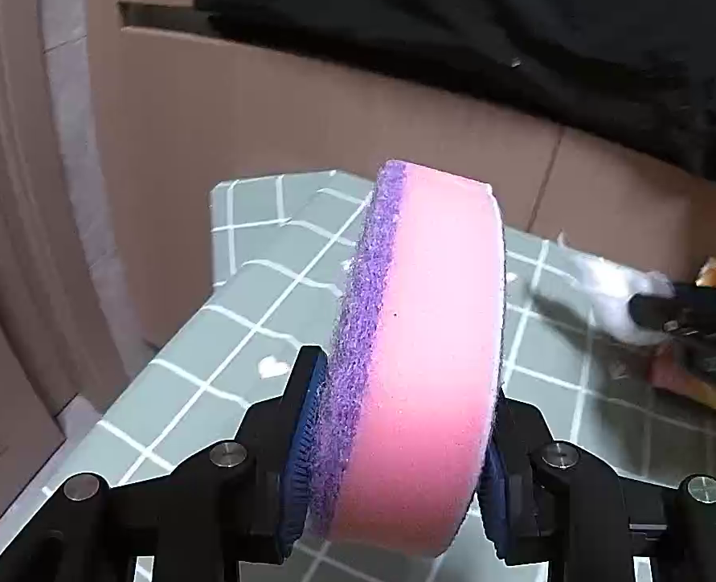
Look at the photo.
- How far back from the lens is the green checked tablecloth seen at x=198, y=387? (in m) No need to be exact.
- approximately 0.25 m
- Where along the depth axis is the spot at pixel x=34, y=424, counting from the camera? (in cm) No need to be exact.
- approximately 61 cm
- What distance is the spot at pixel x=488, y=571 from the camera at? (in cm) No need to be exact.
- approximately 19 cm
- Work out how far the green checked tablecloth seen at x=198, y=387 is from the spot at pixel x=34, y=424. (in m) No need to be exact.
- approximately 0.57 m
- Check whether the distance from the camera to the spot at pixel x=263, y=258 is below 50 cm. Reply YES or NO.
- YES
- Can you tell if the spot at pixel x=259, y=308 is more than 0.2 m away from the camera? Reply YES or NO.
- YES
